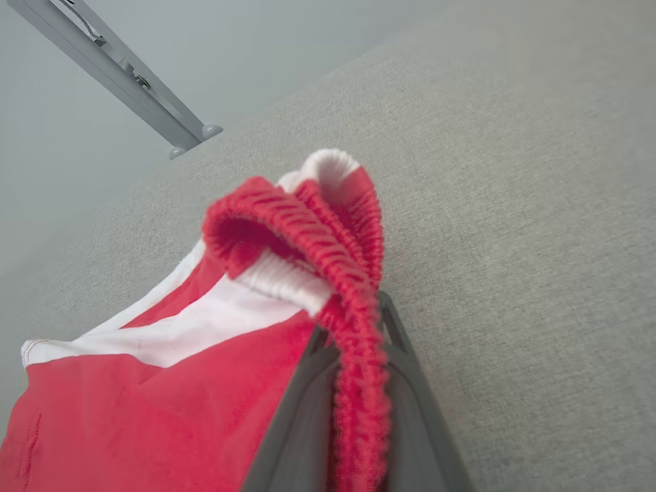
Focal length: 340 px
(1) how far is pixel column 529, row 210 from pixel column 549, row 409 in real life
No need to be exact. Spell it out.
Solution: eighty-three millimetres
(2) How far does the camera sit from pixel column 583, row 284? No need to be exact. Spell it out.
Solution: one hundred twenty millimetres
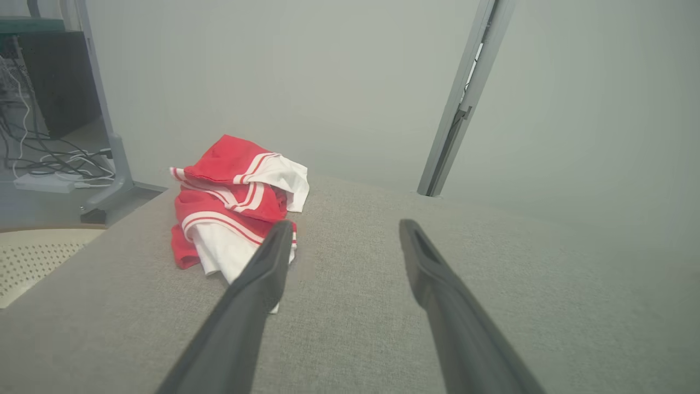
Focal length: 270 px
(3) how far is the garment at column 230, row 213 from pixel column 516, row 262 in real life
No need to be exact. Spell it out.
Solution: three hundred fifty-four millimetres
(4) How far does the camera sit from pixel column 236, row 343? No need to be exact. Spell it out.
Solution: sixty-one millimetres
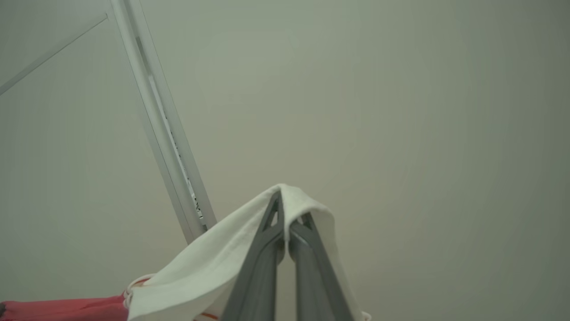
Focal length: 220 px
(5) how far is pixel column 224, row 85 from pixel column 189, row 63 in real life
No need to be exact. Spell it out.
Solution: eighty-eight millimetres
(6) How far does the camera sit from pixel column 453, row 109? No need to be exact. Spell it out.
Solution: three hundred forty-one millimetres
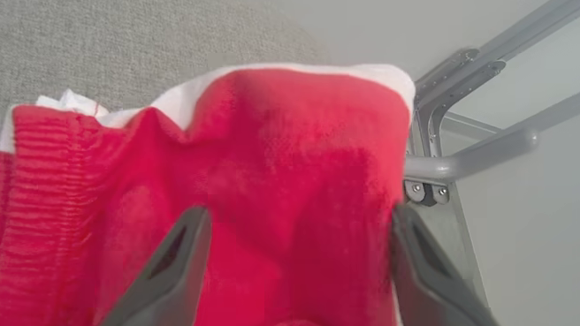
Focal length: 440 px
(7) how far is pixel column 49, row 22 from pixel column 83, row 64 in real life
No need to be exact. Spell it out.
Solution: twenty-three millimetres
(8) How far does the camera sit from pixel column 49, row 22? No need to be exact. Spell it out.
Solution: one hundred eighty-four millimetres
